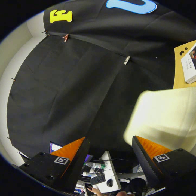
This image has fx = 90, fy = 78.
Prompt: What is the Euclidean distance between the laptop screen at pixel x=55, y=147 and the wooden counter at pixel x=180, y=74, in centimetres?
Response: Approximately 100.5cm.

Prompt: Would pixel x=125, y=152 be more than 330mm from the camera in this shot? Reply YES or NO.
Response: YES

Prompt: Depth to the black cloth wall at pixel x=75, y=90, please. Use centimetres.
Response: Approximately 72.0cm.

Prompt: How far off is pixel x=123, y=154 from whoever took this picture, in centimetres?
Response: About 68.0cm from the camera.

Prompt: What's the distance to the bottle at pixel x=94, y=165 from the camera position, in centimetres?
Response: Roughly 50.4cm.

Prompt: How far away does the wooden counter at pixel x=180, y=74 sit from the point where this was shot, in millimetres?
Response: The camera is 324mm from the wooden counter at pixel x=180, y=74.

